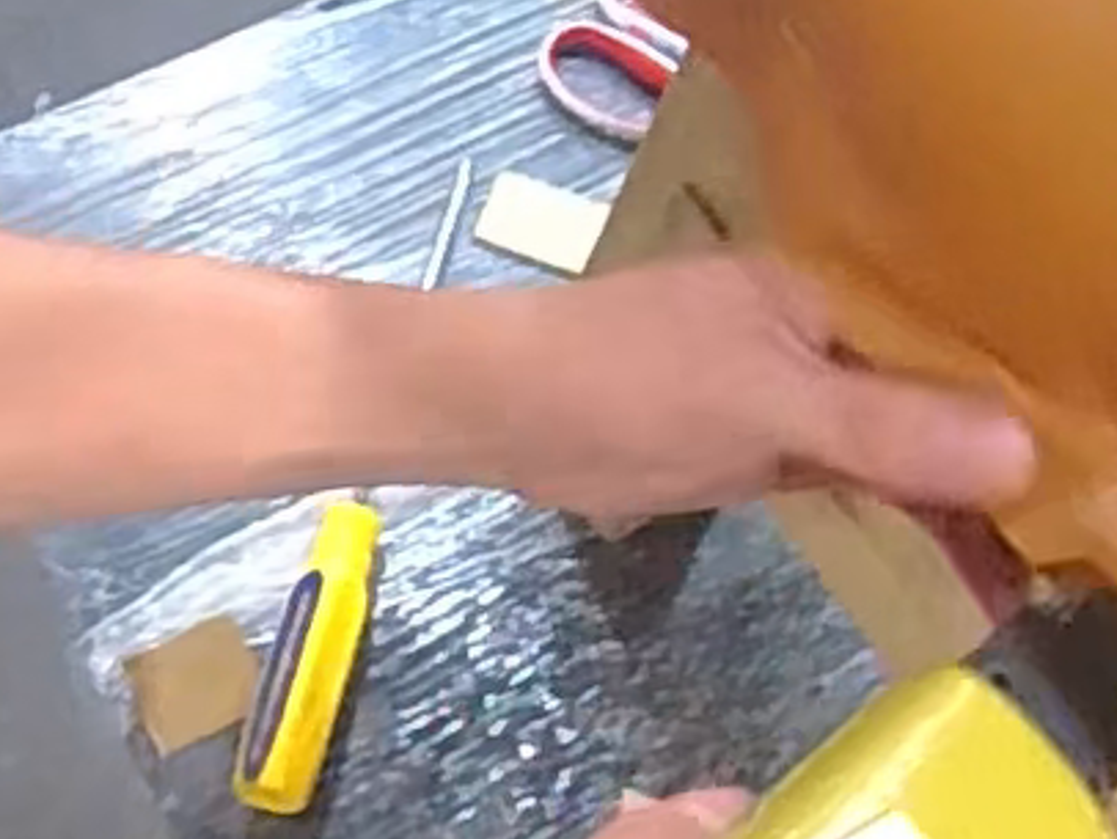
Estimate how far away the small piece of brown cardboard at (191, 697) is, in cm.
63.4
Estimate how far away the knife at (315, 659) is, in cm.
63.0
